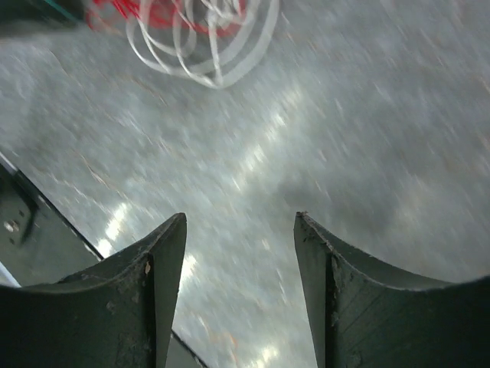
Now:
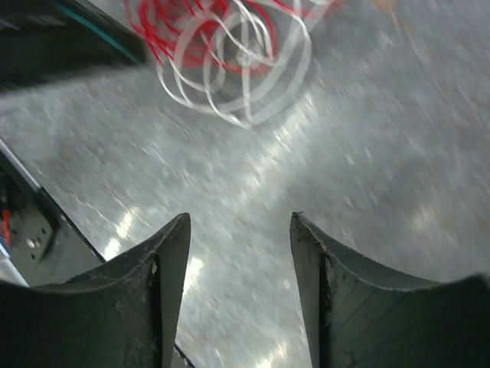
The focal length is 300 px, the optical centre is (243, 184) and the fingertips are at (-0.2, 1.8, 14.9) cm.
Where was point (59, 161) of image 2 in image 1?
[35, 141]
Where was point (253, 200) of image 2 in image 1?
[229, 162]
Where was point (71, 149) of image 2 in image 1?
[46, 128]
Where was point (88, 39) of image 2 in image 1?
out of view
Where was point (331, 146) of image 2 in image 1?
[302, 101]
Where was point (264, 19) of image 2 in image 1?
out of view
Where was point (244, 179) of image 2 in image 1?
[219, 141]
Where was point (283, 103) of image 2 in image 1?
[253, 61]
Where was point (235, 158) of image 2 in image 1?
[209, 121]
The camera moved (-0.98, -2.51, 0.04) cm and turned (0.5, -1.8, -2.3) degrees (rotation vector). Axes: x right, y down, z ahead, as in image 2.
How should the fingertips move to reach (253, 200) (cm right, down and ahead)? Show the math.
In image 1: (229, 162)
Lens distortion: small
Without the rotation = (229, 162) rotated by (-0.5, 1.8, 2.3) degrees = (239, 164)
Shift in y = 164 - 200 = -36 px
Pixels from centre = 164 - 184 = -20 px
Depth = (focal length * move down - pixels from centre * move ahead) / shift = (300 * (-2.51) - (-20) * 0.04) / (-36) = (-753 - (-0.8)) / (-36) = -752.2 / (-36) = 20.9 cm
Right of the camera = (x - centre x) * depth / focal length = (253 - 243) * 20.9 / 300 = 0.7 cm
Down from the camera = (y - centre y) * depth / focal length = (200 - 184) * 20.9 / 300 = 1.1 cm
From the fingertips = (right, down, depth) - fingertips = (0.7, 1.1, 20.9) - (-0.2, 1.8, 14.9) = (0.9, -0.7, 6.0) cm
Between the fingers? no
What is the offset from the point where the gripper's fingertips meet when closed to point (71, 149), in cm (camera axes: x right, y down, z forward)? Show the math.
In image 1: (46, 128)
Lens distortion: small
Without the rotation = (46, 128) rotated by (-0.5, 1.8, 2.3) degrees = (62, 124)
Shift in y = 124 - 149 = -25 px
Pixels from centre = 124 - 184 = -60 px
Depth = (focal length * move down - pixels from centre * move ahead) / shift = (300 * (-2.51) - (-60) * 0.04) / (-25) = (-753 - (-2.4)) / (-25) = -750.6 / (-25) = 30.0 cm
Right of the camera ≈ -17.4 cm
Down from the camera ≈ -3.5 cm
From the fingertips = (right, down, depth) - fingertips = (-17.4, -3.5, 30.0) - (-0.2, 1.8, 14.9) = (-17.2, -5.3, 15.1) cm
Between the fingers? no
